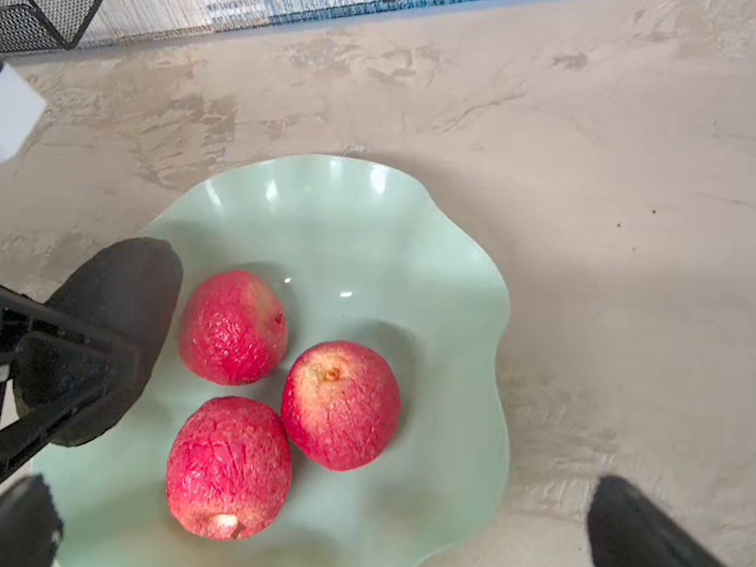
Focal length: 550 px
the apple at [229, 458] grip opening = 5.5 cm
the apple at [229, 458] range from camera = 23.9 cm
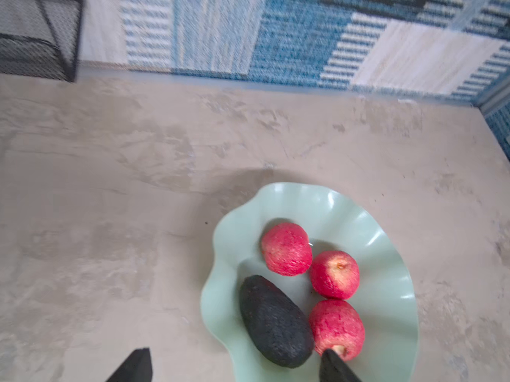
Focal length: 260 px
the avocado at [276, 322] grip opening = 5.3 cm
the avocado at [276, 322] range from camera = 24.3 cm
